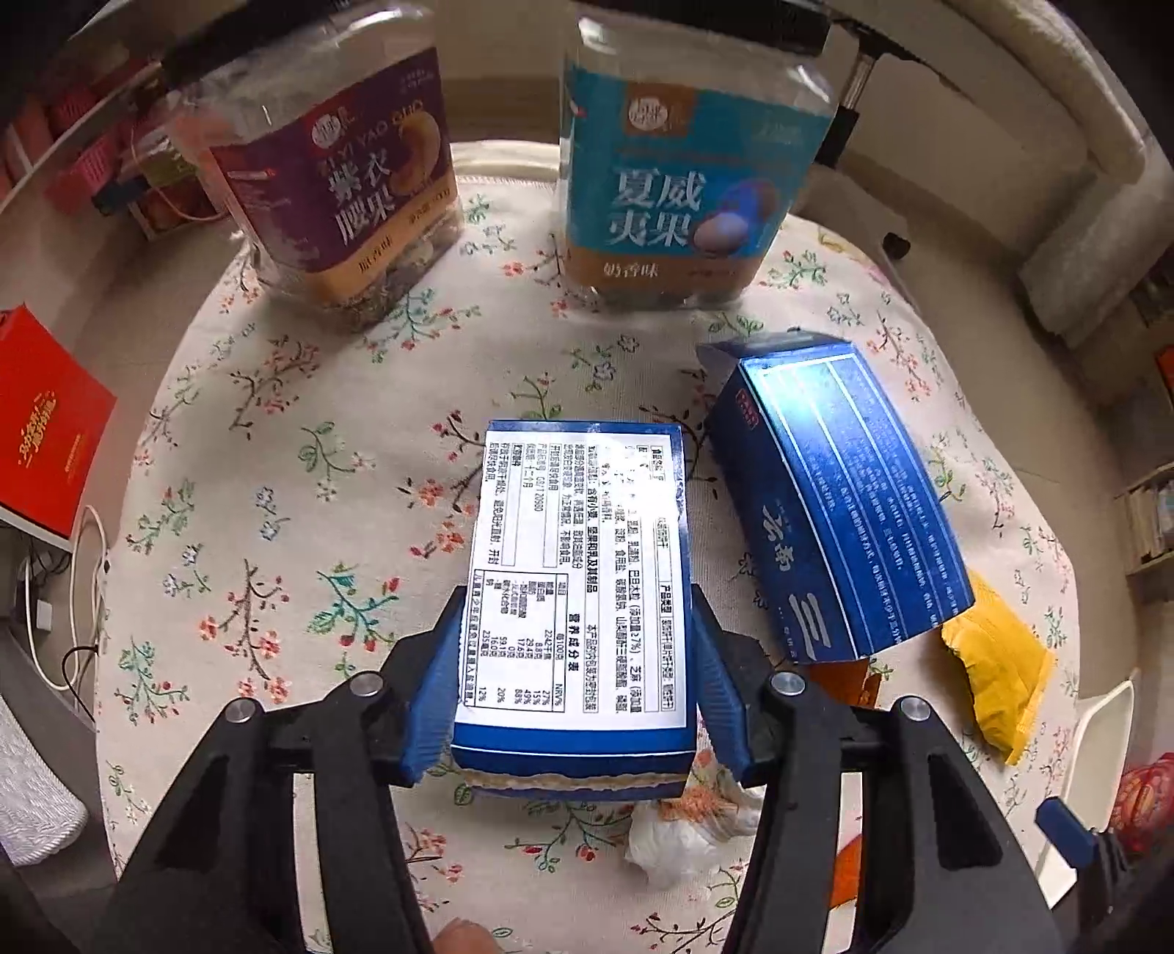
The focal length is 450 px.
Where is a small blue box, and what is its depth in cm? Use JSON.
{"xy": [580, 558], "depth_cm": 11.0}
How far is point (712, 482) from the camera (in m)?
0.170
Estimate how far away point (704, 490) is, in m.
0.169
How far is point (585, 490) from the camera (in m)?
0.118
